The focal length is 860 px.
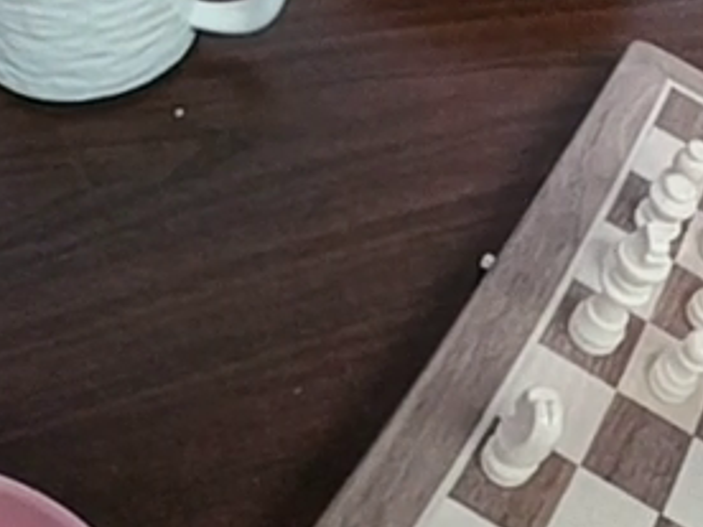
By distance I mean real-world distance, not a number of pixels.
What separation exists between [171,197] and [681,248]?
189 mm

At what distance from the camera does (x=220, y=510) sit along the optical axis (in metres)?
0.249

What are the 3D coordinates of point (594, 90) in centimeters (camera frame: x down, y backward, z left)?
(-7.9, -37.9, -11.2)

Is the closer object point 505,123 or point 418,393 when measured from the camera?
point 418,393

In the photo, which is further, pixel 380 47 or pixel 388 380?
pixel 380 47

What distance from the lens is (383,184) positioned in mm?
329

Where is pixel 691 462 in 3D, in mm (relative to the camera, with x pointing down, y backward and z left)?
(62, -251, -107)

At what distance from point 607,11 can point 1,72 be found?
11.54 inches

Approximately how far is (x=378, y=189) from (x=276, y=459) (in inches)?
4.57

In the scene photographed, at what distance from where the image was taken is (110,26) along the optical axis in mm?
305

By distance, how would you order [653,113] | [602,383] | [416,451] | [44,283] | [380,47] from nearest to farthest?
[416,451]
[602,383]
[44,283]
[653,113]
[380,47]

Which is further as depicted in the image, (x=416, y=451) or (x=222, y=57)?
(x=222, y=57)

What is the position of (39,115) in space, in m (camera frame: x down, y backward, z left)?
(-0.060, -0.327, 0.125)

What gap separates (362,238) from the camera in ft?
1.026

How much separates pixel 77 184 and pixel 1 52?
0.209 feet

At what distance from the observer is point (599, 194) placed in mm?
308

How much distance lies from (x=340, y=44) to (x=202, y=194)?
0.343 ft

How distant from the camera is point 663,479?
24.6cm

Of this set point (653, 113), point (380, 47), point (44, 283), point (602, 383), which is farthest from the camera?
point (380, 47)

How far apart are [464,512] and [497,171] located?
15.3cm

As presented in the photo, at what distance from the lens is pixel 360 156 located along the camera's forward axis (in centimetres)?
33.5

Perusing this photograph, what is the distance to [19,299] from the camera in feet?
0.916

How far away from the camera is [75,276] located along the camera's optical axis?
0.288m
